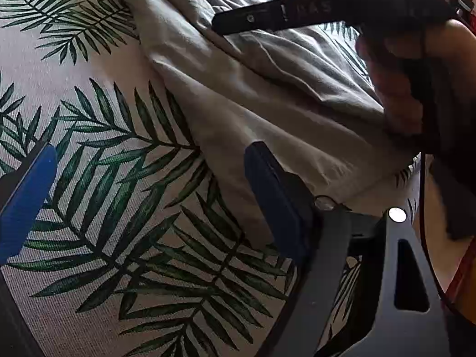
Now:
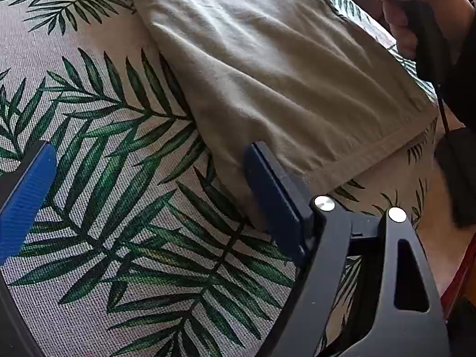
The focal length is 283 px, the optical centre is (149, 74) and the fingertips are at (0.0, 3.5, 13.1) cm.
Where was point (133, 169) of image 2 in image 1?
[142, 194]
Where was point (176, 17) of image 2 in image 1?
[179, 53]
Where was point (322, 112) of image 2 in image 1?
[315, 140]
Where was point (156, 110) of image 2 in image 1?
[162, 140]
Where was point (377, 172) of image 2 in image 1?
[366, 195]
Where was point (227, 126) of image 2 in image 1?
[229, 151]
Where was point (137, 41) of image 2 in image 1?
[145, 74]
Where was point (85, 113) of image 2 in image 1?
[98, 142]
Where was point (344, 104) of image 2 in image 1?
[336, 132]
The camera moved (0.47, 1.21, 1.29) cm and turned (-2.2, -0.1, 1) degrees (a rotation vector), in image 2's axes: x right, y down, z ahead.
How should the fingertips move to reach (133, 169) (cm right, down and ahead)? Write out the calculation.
Match in image 1: (142, 194)
Lens distortion: small
Corrected for the turn = (142, 194) rotated by (2.2, 0.1, -1) degrees = (145, 181)
Parallax in x = 145 - 133 = 12 px
Pixels from centre = 145 - 149 = -4 px
Depth = (focal length × move right - pixels from centre × move ahead) / parallax = (283 × 0.47 - (-4) × 1.29) / 12 = (133.01 - (-5.16)) / 12 = 138.17 / 12 = 11.5 cm
Right of the camera = (x - centre x) × depth / focal length = (133 - 149) × 11.5 / 283 = -0.7 cm
Down from the camera = (y - centre y) × depth / focal length = (169 - 74) × 11.5 / 283 = 3.9 cm
Offset = (right, down, depth) - fingertips = (-0.7, 3.9, 11.5) - (0.0, 3.5, 13.1) = (-0.7, 0.4, -1.6) cm
If I closed now, would that point be between the fingertips? yes
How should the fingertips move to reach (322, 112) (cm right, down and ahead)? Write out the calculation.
Match in image 1: (315, 140)
Lens distortion: too large to triangulate
Depth ≈ 13.8 cm
Right of the camera ≈ 9.9 cm
Down from the camera ≈ 2.1 cm
Offset = (right, down, depth) - fingertips = (9.9, 2.1, 13.8) - (0.0, 3.5, 13.1) = (9.9, -1.4, 0.7) cm
If I closed now, would that point be between the fingertips? no
